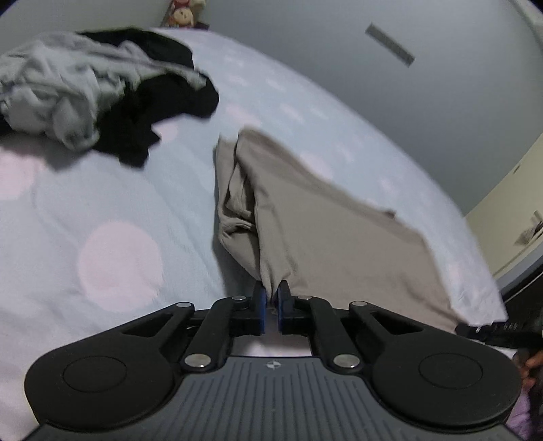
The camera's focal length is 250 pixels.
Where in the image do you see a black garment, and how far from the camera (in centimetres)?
(159, 95), 27.4 centimetres
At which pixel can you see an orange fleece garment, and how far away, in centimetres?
Not visible.
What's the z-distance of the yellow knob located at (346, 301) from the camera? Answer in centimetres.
Not in the image.
